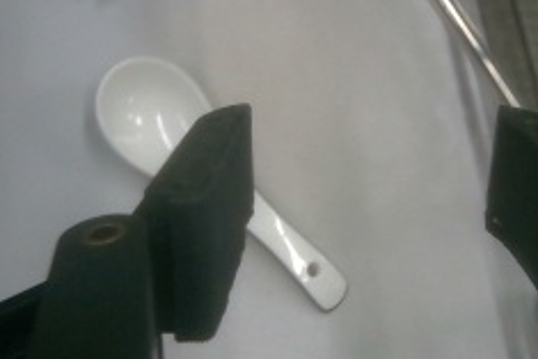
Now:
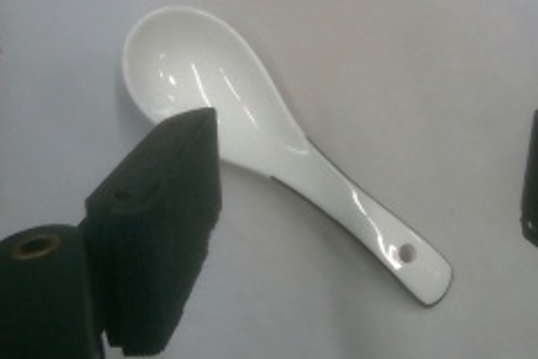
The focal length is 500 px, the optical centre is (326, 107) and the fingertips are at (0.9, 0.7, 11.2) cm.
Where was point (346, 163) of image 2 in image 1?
[273, 195]
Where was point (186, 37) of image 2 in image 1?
[153, 86]
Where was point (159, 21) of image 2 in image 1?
[131, 69]
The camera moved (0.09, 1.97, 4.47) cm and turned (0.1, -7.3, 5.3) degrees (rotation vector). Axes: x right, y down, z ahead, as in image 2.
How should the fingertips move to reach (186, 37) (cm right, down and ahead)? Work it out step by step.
Match in image 1: (153, 86)
Lens distortion: small
With the camera's turn undone = (153, 86) rotated by (-0.1, 7.3, -5.3) degrees = (220, 100)
Shift in y = 100 - 37 = 63 px
Pixels from centre = 100 - 107 = -7 px
Depth = (focal length · move down - pixels from centre · move ahead) / shift = (500 · 1.97 - (-7) · 4.47) / 63 = (985 - (-31.29)) / 63 = 1016.29 / 63 = 16.1 cm
Right of the camera = (x - centre x) · depth / focal length = (186 - 326) · 16.1 / 500 = -4.5 cm
Down from the camera = (y - centre y) · depth / focal length = (37 - 107) · 16.1 / 500 = -2.3 cm
Offset = (right, down, depth) - fingertips = (-4.5, -2.3, 16.1) - (0.9, 0.7, 11.2) = (-5.4, -3.0, 4.9) cm
Is that point where the fingertips would close? no
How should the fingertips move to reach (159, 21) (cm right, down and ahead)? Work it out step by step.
Match in image 1: (131, 69)
Lens distortion: small
With the camera's turn undone = (131, 69) rotated by (-0.1, 7.3, -5.3) degrees = (199, 86)
Shift in y = 86 - 21 = 65 px
Pixels from centre = 86 - 107 = -21 px
Depth = (focal length · move down - pixels from centre · move ahead) / shift = (500 · 1.97 - (-21) · 4.47) / 65 = (985 - (-93.87)) / 65 = 1078.87 / 65 = 16.6 cm
Right of the camera = (x - centre x) · depth / focal length = (159 - 326) · 16.6 / 500 = -5.5 cm
Down from the camera = (y - centre y) · depth / focal length = (21 - 107) · 16.6 / 500 = -2.9 cm
Offset = (right, down, depth) - fingertips = (-5.5, -2.9, 16.6) - (0.9, 0.7, 11.2) = (-6.4, -3.6, 5.4) cm
Is that point where the fingertips would close? no
